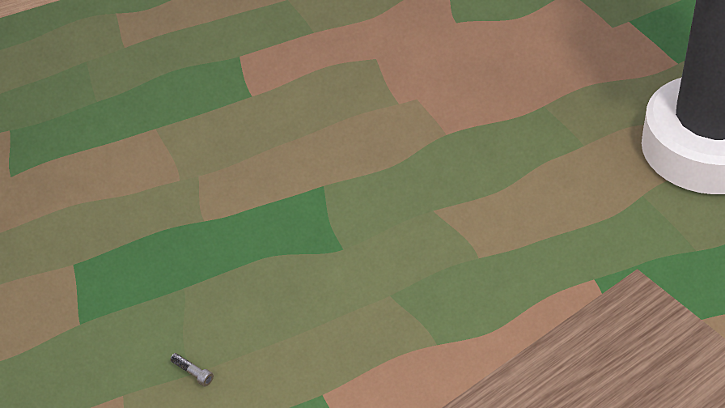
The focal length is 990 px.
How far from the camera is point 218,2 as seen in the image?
2.778 feet

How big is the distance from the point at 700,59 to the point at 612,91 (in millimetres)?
127

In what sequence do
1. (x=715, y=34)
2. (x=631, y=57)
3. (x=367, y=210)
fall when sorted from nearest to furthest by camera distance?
(x=715, y=34)
(x=367, y=210)
(x=631, y=57)

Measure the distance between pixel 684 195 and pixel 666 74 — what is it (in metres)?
0.123

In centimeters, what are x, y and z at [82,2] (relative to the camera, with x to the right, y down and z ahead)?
(-24.6, -17.7, 86.6)

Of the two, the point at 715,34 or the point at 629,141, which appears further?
the point at 629,141

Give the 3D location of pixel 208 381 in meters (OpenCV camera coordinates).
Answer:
(-0.091, 0.105, 0.582)

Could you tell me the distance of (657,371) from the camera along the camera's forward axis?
0.561 meters

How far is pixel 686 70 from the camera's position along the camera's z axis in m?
0.620

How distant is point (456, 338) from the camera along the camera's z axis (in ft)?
1.932

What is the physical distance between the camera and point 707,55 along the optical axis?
593mm

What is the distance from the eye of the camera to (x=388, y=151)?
0.703 metres

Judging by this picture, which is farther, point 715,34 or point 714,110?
point 714,110

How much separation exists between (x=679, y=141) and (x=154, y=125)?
37.9 cm

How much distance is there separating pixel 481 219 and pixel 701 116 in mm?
154

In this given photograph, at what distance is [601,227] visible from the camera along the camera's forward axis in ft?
2.091

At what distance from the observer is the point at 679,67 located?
735mm
